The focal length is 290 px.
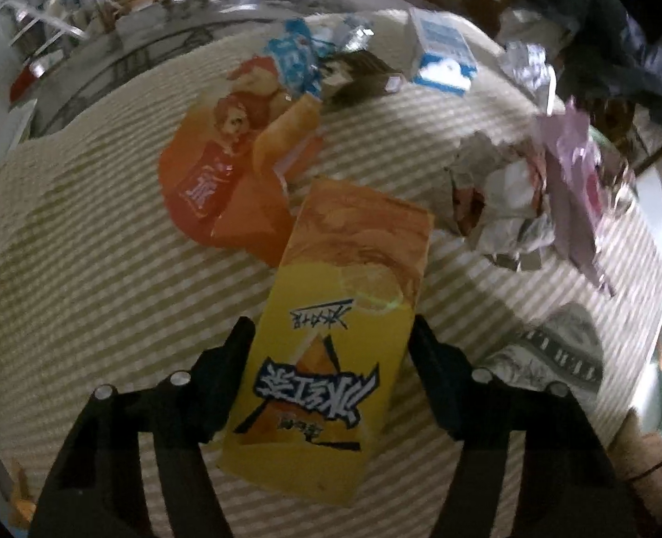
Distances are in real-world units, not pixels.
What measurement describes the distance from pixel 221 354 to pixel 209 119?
0.108 m

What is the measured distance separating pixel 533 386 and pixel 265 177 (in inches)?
6.07

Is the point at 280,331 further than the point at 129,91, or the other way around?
the point at 129,91

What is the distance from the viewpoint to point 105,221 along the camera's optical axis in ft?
0.479

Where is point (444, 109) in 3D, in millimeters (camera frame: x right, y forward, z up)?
(93, 192, 129)

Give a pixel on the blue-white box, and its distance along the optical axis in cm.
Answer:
(445,55), 16.5 cm

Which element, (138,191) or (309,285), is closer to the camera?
(309,285)

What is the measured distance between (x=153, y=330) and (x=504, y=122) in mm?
309

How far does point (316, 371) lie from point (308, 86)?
0.133 metres

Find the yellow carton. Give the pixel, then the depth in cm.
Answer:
[334,323], 10.1 cm

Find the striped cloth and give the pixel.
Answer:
[79,259]

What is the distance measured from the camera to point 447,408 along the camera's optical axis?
68mm

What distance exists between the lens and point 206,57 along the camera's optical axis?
0.199m

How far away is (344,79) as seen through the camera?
0.148 m

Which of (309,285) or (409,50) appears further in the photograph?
(409,50)

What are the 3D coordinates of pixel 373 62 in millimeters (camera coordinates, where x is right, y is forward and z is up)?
(33, 177, 159)

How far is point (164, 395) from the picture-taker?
6.6 cm

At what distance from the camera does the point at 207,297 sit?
0.457 feet

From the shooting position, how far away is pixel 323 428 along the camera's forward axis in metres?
0.086

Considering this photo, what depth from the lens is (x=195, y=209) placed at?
128 millimetres
